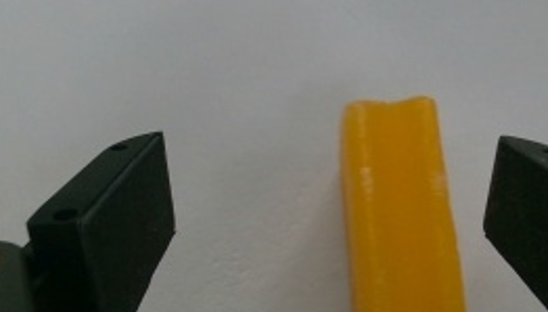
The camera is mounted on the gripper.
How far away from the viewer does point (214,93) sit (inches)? Somewhere near 8.7 in.
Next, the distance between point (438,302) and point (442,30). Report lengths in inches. Roughly 5.9 in in a straight line.
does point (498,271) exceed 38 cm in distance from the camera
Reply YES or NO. NO
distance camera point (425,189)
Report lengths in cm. It's roughly 12.7 cm from the lens.
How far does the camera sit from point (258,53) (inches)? 8.9 in or so.
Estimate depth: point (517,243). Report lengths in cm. Close to 9.4 cm.
